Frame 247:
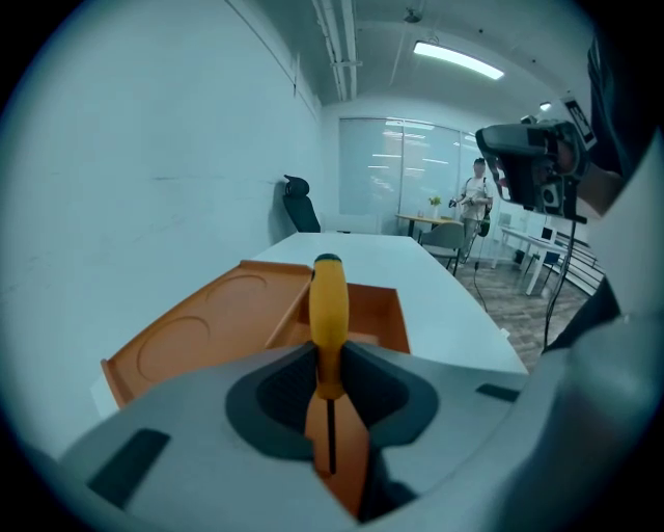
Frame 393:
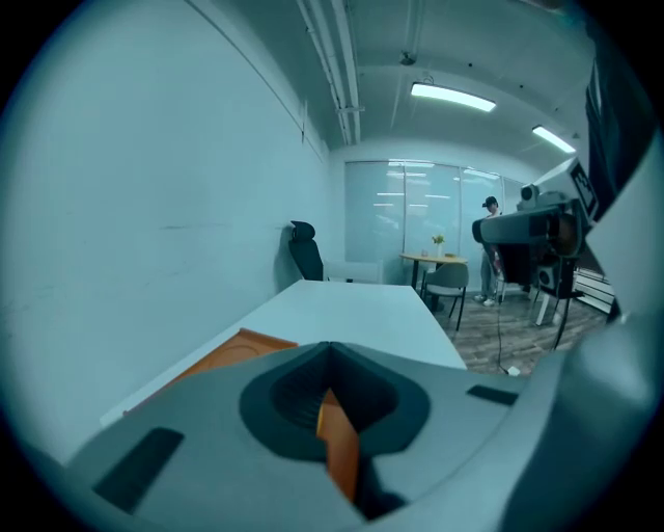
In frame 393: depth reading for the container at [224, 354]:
0.21 m
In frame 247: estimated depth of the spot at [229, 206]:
0.64 m
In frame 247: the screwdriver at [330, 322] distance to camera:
0.10 m
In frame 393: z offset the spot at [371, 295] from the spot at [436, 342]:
0.32 m
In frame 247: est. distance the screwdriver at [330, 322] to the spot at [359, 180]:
2.89 m
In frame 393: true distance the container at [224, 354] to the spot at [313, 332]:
0.23 m
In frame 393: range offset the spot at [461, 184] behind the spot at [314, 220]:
0.37 m
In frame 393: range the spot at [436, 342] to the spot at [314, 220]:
1.79 m
